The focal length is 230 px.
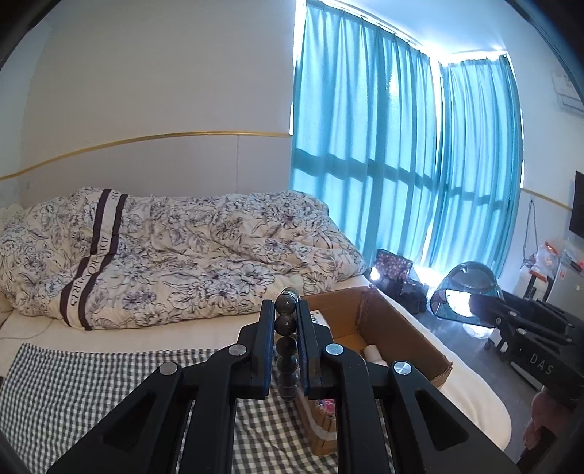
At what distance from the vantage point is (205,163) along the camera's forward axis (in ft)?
3.817

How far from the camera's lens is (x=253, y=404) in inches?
13.85

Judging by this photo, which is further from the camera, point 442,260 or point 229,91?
point 442,260

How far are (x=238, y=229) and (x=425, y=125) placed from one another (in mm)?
1986

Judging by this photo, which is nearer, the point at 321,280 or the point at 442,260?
the point at 321,280

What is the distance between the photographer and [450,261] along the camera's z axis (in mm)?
1817

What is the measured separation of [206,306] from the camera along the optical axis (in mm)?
569

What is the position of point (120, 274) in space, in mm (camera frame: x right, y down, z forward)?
(-555, 83, 623)

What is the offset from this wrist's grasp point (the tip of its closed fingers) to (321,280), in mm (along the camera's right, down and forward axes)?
(113, 56, 525)

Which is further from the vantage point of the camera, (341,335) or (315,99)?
(315,99)

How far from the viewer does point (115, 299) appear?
0.516 metres

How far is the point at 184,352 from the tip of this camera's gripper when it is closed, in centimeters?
45.1

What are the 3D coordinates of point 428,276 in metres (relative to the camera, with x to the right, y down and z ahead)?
(1.454, 0.267, 1.899)

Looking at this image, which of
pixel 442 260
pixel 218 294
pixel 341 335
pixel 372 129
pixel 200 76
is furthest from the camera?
pixel 442 260

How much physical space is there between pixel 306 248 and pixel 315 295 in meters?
0.318

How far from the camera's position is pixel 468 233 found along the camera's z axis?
62.77 inches

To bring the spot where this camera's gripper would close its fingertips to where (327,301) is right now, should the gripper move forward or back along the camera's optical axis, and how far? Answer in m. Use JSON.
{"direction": "forward", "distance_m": 0.332}

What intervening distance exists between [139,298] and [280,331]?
0.599 metres

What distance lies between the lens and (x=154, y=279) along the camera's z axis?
61.5 cm

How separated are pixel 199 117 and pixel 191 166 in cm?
29.5

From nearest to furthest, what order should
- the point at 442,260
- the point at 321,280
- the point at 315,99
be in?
the point at 321,280 < the point at 315,99 < the point at 442,260

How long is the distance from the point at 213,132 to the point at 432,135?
194.5 cm

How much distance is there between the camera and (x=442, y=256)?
1.923 m

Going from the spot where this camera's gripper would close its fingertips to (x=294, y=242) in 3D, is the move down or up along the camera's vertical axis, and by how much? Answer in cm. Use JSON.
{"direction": "up", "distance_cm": 6.2}

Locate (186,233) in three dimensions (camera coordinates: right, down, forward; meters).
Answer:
(-0.376, -0.065, 0.822)

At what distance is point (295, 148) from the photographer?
4.500ft

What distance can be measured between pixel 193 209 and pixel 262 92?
846mm
